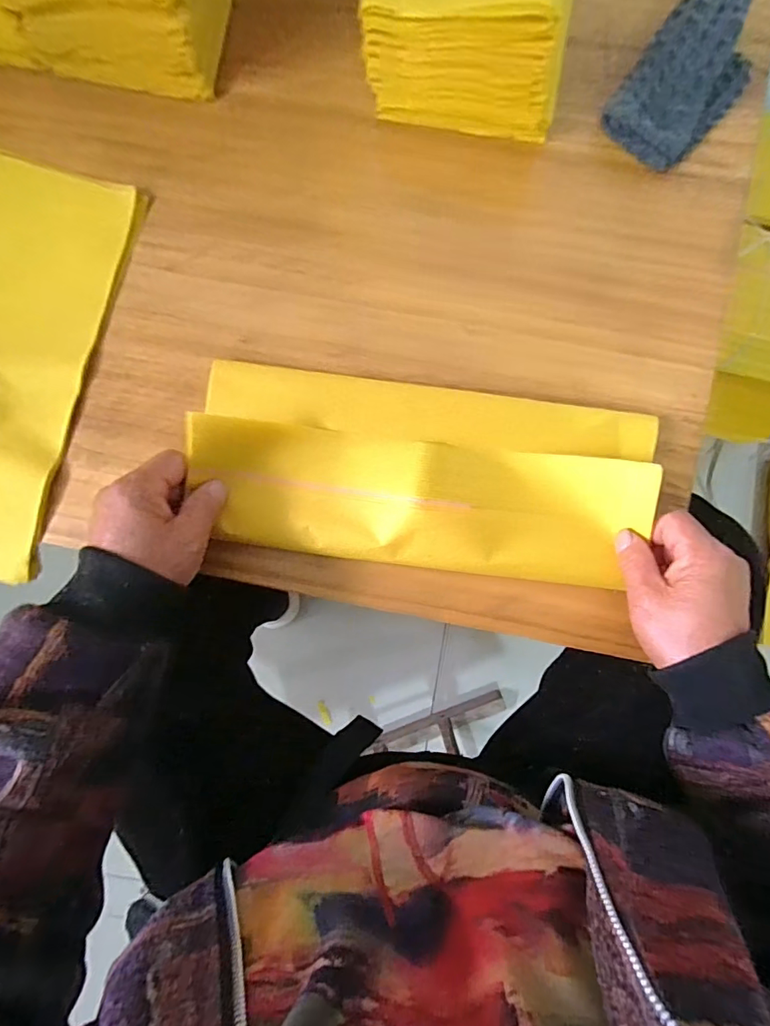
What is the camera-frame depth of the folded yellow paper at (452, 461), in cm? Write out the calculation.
Edge pixels: (186, 446), (657, 507)
True size across the line of sight ~ 32.6 cm
Apparent size = sqrt((657 - 186)**2 + (507 - 446)**2) = 475 px
Focal length ~ 510 px
Depth = focal length * true size / apparent size = 510 * 32.6 / 475 = 35.0 cm
